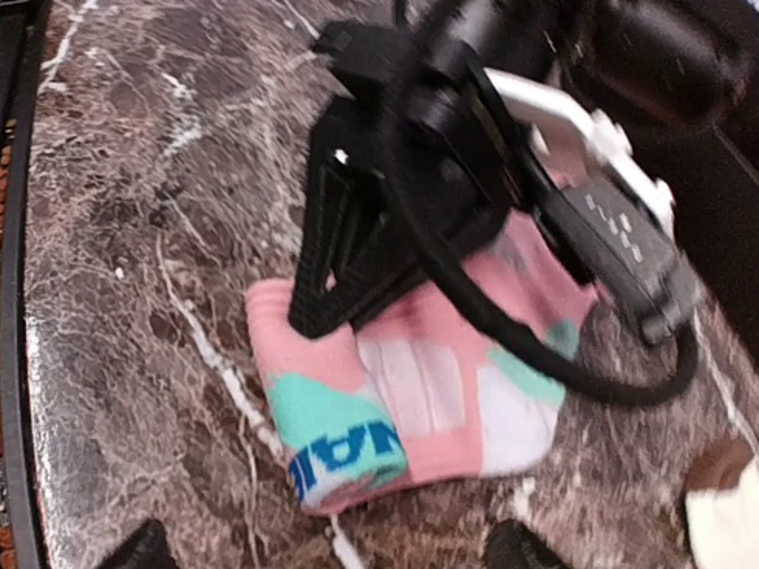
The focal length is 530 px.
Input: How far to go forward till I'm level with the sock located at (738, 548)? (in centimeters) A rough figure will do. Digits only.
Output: 4
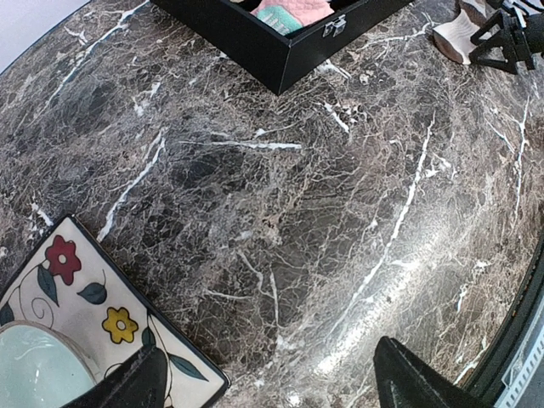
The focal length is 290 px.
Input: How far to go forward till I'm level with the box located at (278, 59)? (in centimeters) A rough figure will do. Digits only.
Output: 21
